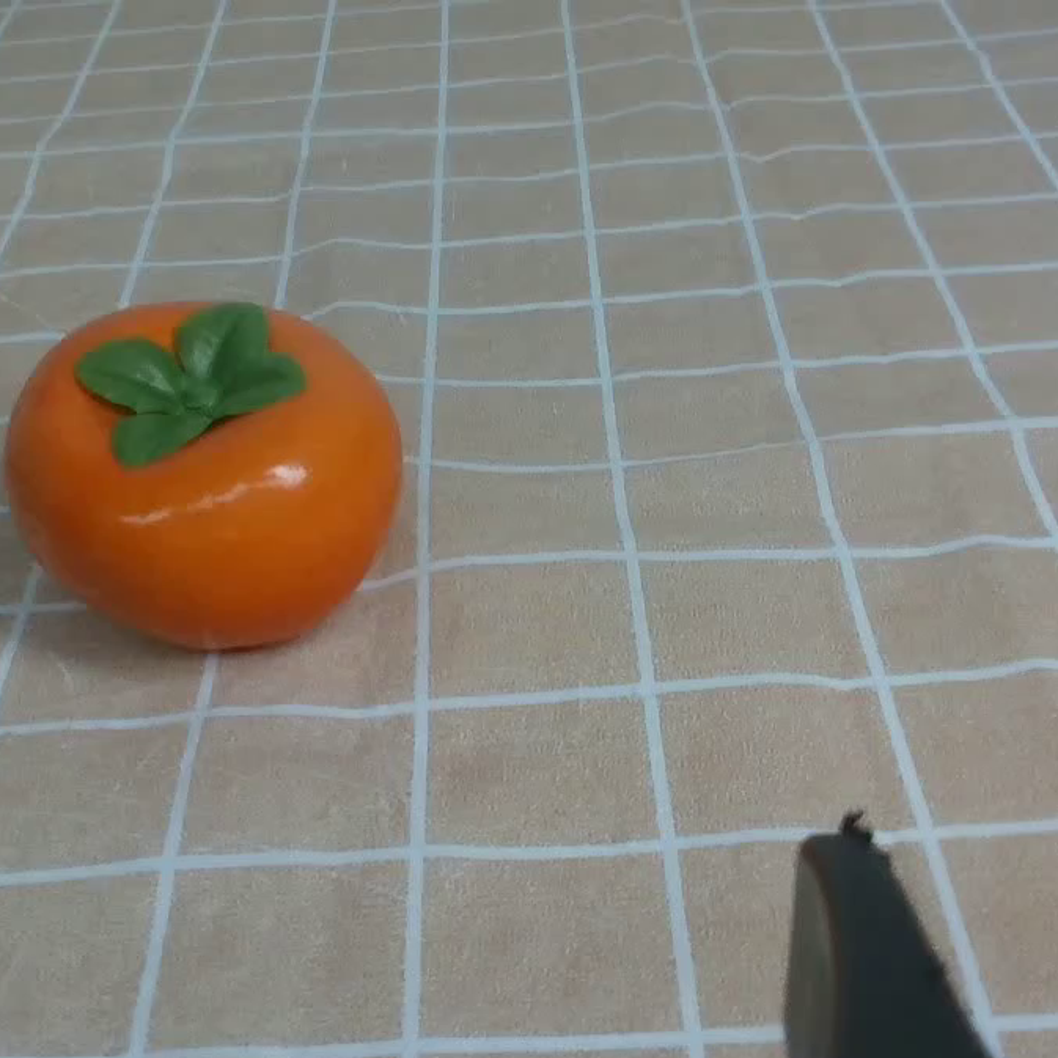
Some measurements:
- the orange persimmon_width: 3 in
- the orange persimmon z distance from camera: 11 in
